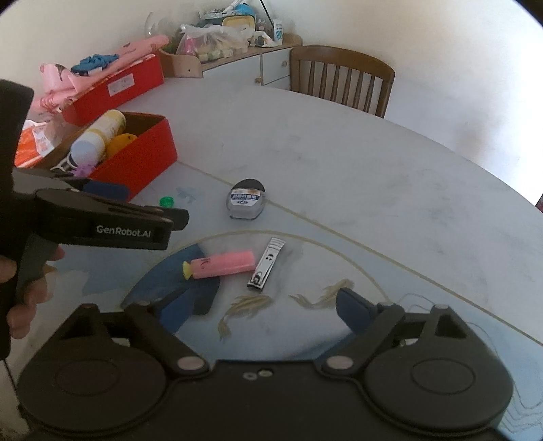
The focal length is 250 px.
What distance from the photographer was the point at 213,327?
0.591 feet

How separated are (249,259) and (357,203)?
5.32 inches

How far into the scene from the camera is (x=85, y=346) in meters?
0.05

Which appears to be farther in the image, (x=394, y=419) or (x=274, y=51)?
(x=274, y=51)

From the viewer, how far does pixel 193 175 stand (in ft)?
0.99

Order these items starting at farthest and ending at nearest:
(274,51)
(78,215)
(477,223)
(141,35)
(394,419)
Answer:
(274,51) → (141,35) → (477,223) → (78,215) → (394,419)

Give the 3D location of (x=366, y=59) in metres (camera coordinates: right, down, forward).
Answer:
(0.379, -0.659, 0.740)

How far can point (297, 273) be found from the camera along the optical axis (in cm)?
20.9

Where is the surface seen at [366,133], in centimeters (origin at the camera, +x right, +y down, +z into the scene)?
(15.7, -15.6, 35.7)

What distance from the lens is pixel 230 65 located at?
0.67 metres

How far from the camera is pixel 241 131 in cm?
36.7

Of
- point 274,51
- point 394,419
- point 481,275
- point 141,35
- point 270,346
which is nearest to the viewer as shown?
point 394,419

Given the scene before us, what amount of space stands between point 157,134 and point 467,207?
40.7 cm

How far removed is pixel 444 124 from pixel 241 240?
3.384 feet

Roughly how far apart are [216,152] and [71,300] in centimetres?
26.1

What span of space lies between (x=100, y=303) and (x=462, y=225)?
39.4 centimetres

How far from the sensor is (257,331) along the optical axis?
0.584 ft

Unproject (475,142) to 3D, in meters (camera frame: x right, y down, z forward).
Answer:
(0.858, -0.370, 0.725)

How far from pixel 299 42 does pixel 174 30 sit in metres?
0.54

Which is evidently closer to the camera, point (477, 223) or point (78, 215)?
point (78, 215)

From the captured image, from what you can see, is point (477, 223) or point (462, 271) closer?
point (462, 271)

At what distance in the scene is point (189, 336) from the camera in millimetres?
175

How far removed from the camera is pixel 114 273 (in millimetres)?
211
